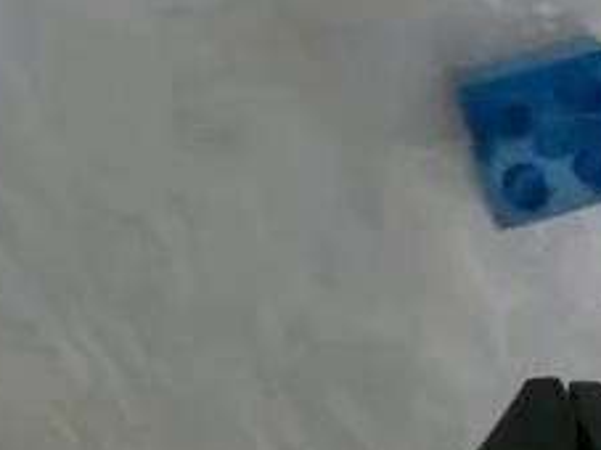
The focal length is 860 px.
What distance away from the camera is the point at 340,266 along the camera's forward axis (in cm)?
20.5

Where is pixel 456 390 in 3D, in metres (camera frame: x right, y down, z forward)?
(0.040, 0.042, 0.213)

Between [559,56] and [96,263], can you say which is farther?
[96,263]

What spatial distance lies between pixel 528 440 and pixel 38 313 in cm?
15.4

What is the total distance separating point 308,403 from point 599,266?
0.08 m

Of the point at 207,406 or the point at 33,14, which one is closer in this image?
the point at 33,14

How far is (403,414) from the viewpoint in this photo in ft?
0.71

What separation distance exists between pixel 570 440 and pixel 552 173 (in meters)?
0.11

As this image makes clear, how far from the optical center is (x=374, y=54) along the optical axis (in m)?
0.19

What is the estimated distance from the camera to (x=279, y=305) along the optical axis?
209mm

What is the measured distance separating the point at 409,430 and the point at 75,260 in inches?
3.52

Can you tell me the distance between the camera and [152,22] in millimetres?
192

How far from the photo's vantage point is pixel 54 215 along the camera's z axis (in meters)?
0.20

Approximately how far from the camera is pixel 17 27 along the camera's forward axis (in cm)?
19.4

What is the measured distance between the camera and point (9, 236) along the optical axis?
208 mm

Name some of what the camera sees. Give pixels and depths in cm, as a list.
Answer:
- single blue block (546, 131): 18.4 cm

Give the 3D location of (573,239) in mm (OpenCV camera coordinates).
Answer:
(65, 3, 200)
